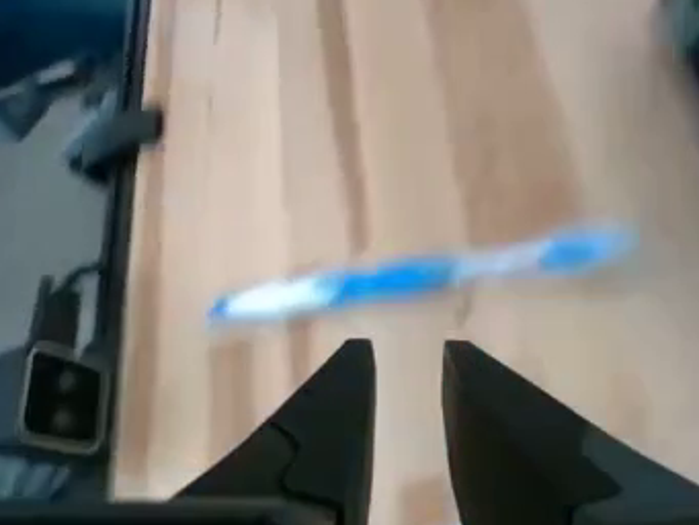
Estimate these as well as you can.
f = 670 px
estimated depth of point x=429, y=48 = 325 millimetres
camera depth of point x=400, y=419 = 260 millimetres
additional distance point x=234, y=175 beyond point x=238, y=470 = 287 millimetres
